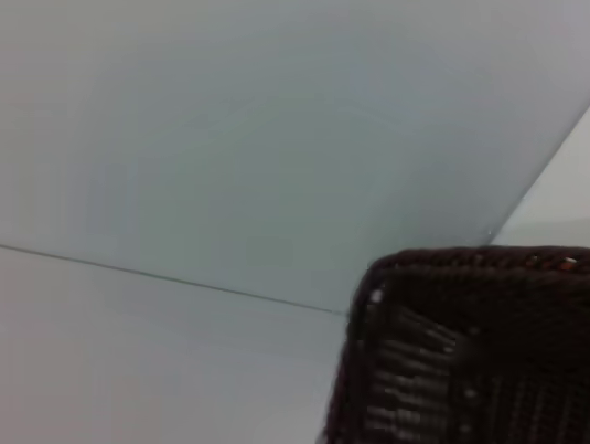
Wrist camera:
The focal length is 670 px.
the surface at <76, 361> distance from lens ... 54 cm
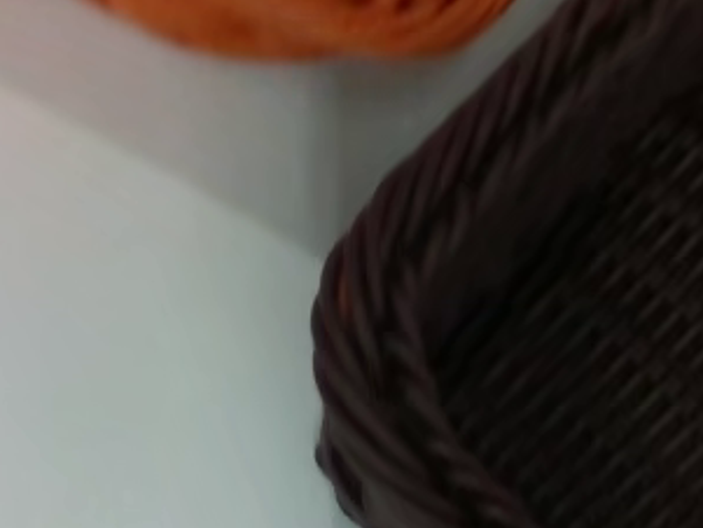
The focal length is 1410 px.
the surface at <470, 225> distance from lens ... 24 cm
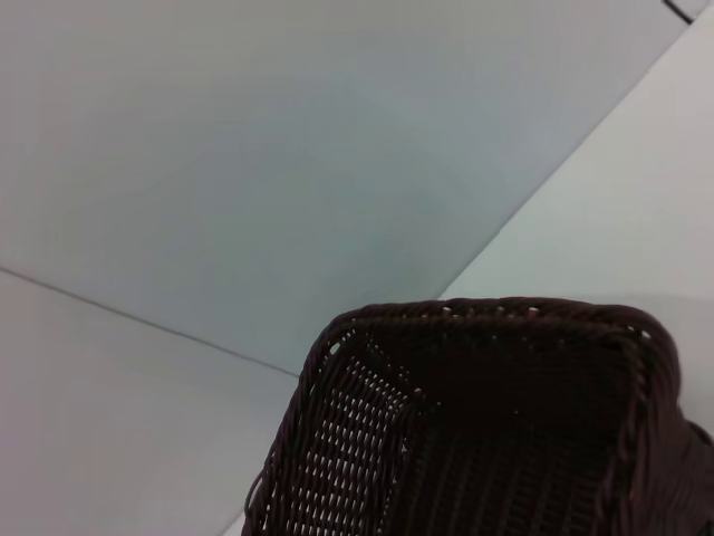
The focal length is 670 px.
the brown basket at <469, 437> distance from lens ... 45 cm
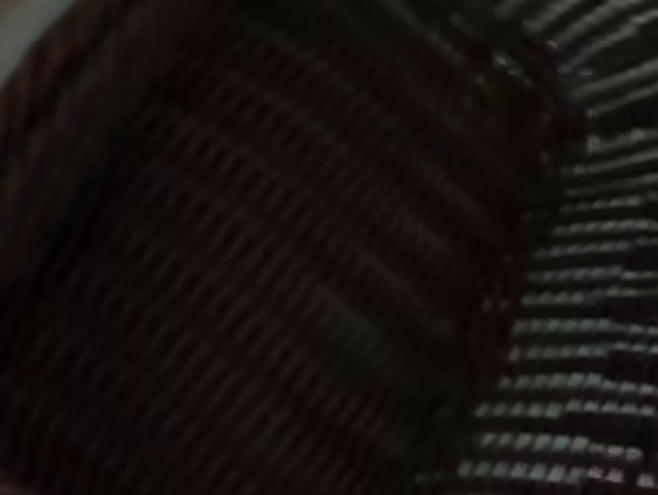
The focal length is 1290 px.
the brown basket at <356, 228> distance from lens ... 41 cm
